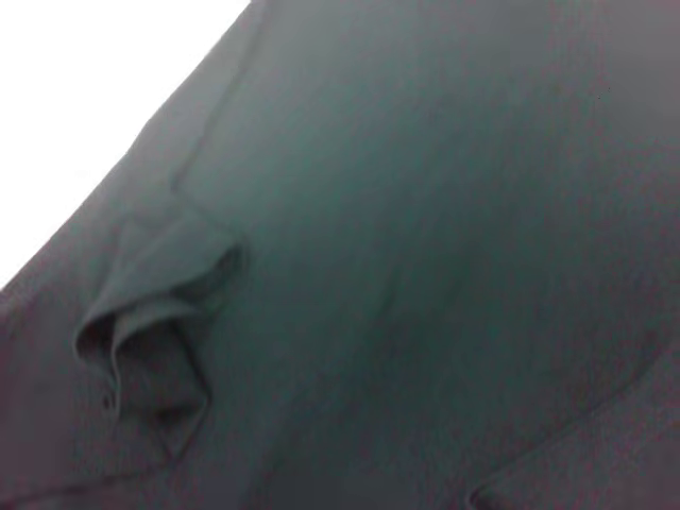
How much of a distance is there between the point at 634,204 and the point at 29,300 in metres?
0.335

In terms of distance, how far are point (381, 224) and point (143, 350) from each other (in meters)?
0.141

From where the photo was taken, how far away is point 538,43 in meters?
0.416

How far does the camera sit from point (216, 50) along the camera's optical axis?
492mm

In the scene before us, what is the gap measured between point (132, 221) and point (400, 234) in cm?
16.9

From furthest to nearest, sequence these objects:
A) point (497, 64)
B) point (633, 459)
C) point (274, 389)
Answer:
1. point (497, 64)
2. point (274, 389)
3. point (633, 459)

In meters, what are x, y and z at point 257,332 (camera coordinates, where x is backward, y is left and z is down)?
(-0.326, 0.045, 0.038)

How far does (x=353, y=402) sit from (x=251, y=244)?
4.58 inches

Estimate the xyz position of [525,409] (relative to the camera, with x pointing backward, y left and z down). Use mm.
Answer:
(-276, -76, 65)

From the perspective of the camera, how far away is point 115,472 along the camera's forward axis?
30.0 centimetres

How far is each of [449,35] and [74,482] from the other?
1.151 feet

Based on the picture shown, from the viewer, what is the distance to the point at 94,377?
13.03 inches

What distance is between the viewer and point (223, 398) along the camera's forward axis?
0.309 metres

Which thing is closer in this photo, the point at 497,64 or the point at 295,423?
the point at 295,423

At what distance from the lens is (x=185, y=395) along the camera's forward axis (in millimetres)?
312

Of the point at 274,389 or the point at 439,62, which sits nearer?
the point at 274,389

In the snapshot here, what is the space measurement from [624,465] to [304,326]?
154 millimetres

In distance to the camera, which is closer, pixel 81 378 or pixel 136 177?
pixel 81 378

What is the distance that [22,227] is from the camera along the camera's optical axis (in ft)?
1.375

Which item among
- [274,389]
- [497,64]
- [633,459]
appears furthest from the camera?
[497,64]

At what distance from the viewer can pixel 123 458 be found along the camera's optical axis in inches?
11.89

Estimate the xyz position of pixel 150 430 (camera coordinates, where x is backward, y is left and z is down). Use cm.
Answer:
(-30.7, 9.3, 8.2)

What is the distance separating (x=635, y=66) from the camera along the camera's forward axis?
38.5cm
